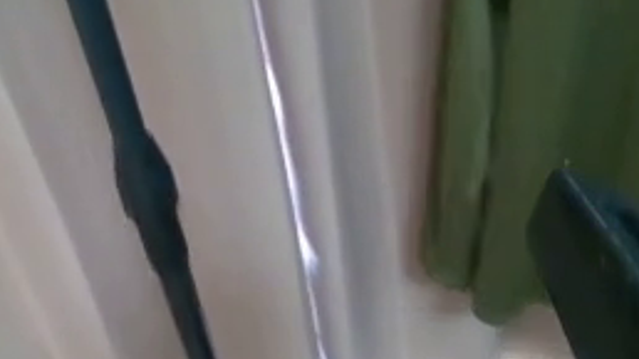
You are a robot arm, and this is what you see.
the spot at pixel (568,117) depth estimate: 56.3 cm
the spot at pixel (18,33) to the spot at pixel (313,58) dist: 22.9 cm
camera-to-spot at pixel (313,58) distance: 65.4 cm
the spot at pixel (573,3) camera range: 51.0 cm
